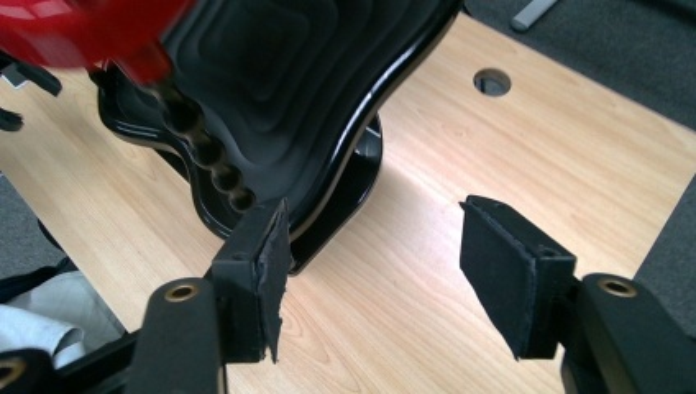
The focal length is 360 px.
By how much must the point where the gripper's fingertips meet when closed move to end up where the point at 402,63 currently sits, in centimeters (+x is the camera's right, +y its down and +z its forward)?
(3.2, -10.6, 14.6)

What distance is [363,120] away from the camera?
0.27 m

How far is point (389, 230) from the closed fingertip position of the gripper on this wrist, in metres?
0.29

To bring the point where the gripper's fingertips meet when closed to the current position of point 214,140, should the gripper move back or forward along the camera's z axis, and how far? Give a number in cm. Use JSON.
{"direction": "forward", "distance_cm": 5.6}

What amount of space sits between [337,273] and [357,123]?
17.4cm

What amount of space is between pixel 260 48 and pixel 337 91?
9.6 cm

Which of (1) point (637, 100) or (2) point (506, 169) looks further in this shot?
(1) point (637, 100)

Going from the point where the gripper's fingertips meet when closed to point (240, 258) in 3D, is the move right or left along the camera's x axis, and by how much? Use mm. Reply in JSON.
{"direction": "left", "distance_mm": 30}

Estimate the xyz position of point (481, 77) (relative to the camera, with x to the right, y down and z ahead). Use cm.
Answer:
(18.4, -16.4, 48.3)

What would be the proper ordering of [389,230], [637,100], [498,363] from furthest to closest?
[637,100], [389,230], [498,363]

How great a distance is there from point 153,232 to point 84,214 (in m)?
0.09

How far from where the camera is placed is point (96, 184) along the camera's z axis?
1.435 feet

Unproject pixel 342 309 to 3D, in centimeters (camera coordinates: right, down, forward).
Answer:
(-0.4, 11.3, 36.3)

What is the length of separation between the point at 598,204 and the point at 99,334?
0.59 m

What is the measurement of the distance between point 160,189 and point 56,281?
0.637ft

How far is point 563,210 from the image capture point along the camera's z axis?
1.299 feet

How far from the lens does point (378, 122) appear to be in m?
0.43

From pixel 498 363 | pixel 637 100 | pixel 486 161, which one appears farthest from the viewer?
pixel 637 100

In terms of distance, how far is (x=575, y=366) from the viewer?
67mm

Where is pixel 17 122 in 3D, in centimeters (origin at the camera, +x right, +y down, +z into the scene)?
(-32.5, -7.5, 35.0)

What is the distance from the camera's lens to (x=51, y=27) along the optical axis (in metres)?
0.10

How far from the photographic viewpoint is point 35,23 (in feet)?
0.32

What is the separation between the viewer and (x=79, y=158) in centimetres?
45.5

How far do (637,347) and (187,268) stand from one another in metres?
0.40

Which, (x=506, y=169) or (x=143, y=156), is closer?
(x=506, y=169)

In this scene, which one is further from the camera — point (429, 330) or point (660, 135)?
point (660, 135)

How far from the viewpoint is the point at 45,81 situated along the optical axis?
0.38 metres
